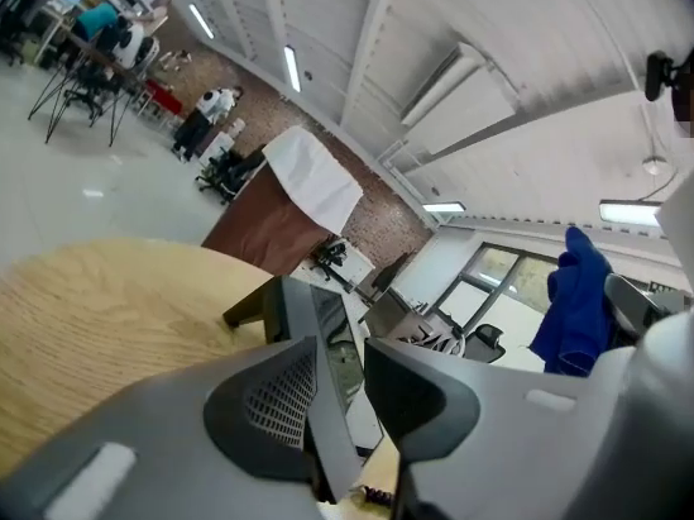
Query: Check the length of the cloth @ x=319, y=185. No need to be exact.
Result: 43 cm
